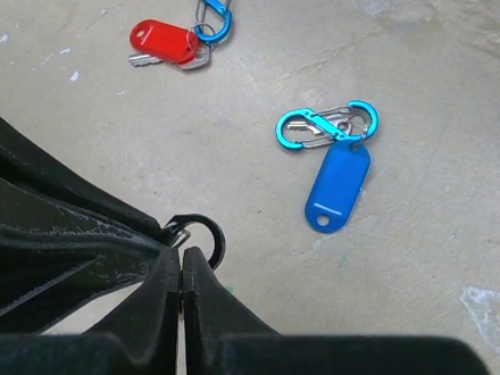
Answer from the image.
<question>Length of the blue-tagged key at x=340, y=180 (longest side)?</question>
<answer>1.9 inches.</answer>
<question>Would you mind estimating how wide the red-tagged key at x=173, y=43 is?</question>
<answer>0.8 inches.</answer>
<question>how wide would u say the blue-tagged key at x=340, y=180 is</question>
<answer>0.9 inches.</answer>
